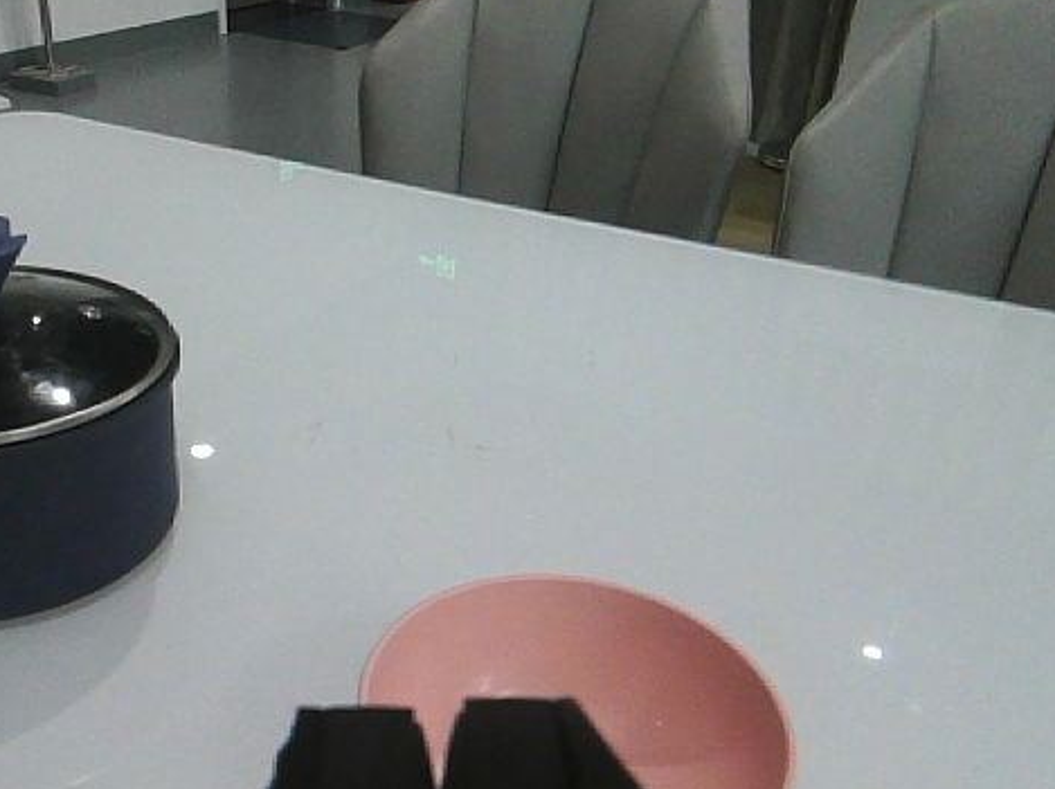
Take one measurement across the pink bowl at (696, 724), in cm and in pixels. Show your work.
Actual span ≈ 13.2 cm
Opposite edges: (384, 637), (792, 762)
Span in the image = √((792 − 384)² + (762 − 637)²) = 427 px
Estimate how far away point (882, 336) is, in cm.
75.7
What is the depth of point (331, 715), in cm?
10.6
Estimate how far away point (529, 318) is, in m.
0.754
